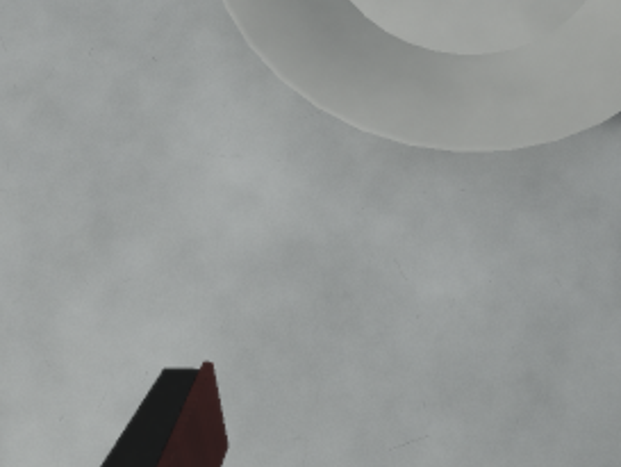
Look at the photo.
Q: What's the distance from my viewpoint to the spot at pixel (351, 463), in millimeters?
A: 322
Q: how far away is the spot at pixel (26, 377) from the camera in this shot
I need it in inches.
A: 13.7
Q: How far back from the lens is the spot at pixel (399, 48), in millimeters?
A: 348
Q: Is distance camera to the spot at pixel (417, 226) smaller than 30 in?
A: yes
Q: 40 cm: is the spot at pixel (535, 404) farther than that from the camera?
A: no
